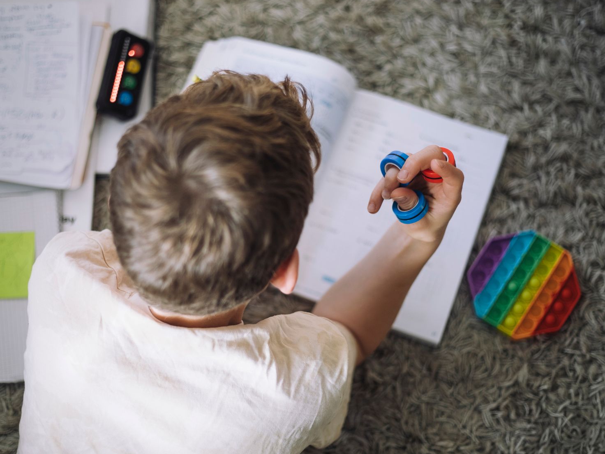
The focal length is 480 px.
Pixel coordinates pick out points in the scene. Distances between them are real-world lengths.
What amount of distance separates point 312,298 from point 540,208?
1.30 ft

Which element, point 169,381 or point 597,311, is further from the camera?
point 597,311

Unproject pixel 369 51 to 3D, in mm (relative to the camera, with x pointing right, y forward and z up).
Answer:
(113, 830, 299)

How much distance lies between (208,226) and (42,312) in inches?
9.0

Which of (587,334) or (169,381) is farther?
(587,334)

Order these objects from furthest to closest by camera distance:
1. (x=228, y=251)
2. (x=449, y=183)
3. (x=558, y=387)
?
(x=558, y=387), (x=449, y=183), (x=228, y=251)

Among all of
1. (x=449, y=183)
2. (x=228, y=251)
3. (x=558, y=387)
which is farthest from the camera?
(x=558, y=387)

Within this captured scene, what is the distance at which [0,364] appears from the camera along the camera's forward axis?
697mm

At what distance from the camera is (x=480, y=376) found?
75cm

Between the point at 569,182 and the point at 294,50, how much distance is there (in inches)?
19.3

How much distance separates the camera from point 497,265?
0.74 m

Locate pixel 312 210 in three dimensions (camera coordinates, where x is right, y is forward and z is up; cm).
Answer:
(1, 75, 3)

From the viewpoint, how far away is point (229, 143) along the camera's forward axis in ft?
1.10

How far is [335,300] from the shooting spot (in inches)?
25.9

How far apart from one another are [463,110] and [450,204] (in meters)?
0.33

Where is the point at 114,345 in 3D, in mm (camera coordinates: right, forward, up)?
(-169, 421, -106)

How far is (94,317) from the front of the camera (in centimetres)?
43

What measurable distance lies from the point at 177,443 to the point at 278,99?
0.31 metres

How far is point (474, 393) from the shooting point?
0.74m

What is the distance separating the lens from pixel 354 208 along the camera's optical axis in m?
0.75

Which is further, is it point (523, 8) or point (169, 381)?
point (523, 8)

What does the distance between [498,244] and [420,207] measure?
0.30 meters

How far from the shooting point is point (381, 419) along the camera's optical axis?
2.41 ft
